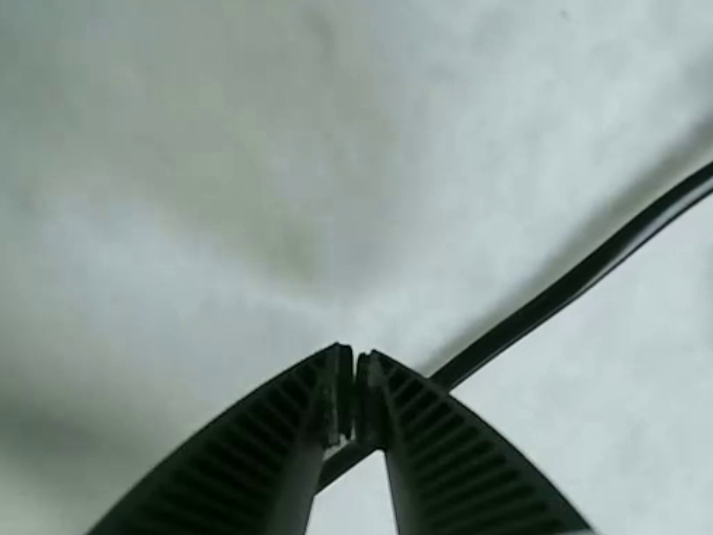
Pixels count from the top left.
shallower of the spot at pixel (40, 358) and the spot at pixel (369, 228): spot at pixel (369, 228)
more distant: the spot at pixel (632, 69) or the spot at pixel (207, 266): spot at pixel (207, 266)
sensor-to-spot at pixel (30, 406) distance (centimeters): 16.1
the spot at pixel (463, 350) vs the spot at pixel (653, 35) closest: spot at pixel (653, 35)
